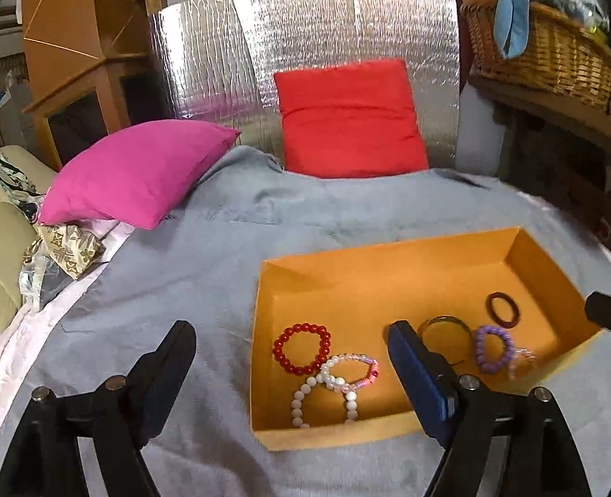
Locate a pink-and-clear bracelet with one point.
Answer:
(355, 371)

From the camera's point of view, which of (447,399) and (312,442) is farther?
(312,442)

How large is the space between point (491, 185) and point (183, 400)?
28.77 inches

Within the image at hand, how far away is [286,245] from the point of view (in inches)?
18.13

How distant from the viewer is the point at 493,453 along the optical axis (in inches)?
6.51

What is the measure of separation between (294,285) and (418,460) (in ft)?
0.81

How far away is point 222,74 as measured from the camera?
78.2 cm

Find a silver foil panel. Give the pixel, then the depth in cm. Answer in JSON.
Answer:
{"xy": [304, 30], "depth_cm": 69.6}

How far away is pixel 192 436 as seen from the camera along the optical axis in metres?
0.22

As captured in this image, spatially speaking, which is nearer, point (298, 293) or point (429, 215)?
point (298, 293)

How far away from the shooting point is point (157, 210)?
1.274ft

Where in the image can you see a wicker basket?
[542,49]

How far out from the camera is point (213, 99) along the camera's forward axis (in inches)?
32.72

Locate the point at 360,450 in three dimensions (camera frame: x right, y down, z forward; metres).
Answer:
(0.050, 0.175, 0.202)

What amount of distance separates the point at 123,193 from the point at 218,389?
33.6 centimetres

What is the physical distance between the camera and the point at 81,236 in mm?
484

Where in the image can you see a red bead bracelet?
(302,349)

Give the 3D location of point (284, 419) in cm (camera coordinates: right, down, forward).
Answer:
(-1.8, 15.6, 22.8)

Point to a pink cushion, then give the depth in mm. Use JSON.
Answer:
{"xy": [136, 170], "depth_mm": 415}

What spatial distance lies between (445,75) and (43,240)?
4.039ft

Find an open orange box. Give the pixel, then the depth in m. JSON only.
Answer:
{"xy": [383, 250], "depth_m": 0.331}

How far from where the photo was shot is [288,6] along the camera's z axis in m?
0.64

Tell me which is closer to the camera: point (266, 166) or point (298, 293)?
point (298, 293)
